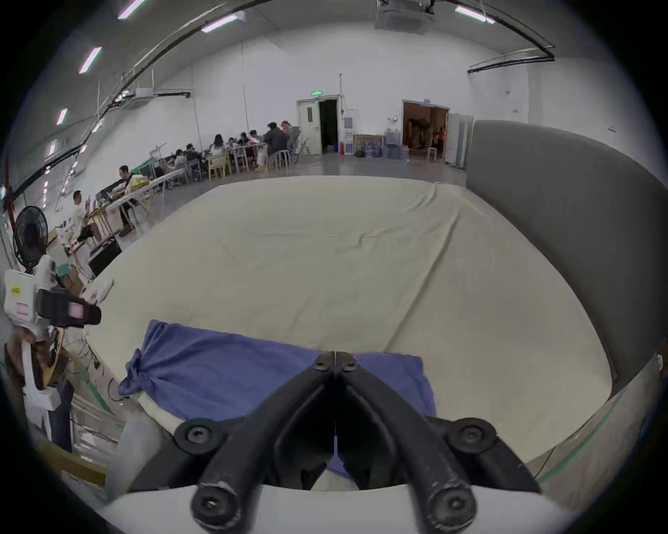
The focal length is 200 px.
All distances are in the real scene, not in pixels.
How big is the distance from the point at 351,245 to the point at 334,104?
7255 mm

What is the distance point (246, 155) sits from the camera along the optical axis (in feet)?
14.99

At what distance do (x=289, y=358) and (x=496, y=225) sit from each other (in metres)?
0.93

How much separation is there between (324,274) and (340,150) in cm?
690.4

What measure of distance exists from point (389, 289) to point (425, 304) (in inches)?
3.30

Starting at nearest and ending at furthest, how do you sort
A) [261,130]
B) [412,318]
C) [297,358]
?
[297,358]
[412,318]
[261,130]

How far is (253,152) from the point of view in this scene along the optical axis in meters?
4.62

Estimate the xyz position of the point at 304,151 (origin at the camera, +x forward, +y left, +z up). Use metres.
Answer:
(6.235, 1.058, 4.148)

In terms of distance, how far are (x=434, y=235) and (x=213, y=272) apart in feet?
2.27

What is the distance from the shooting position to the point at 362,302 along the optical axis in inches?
15.47

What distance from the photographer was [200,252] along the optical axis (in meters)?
0.58

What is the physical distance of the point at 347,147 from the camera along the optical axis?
5.92 m

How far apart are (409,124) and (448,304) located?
7.88 meters

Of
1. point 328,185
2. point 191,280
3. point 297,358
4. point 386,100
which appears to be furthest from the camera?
point 386,100

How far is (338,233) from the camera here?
0.62m

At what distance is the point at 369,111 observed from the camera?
5168mm

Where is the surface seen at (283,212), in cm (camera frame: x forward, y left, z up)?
(79.1, 21.0, 22.9)

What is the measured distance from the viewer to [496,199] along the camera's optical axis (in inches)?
31.22

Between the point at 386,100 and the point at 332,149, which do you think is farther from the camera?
the point at 332,149

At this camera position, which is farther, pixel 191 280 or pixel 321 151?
pixel 321 151

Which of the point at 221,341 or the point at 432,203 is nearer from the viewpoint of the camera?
the point at 221,341

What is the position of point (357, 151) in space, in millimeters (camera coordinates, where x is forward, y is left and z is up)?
(5676, -749, 3736)

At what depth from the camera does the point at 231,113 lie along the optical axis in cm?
532.9
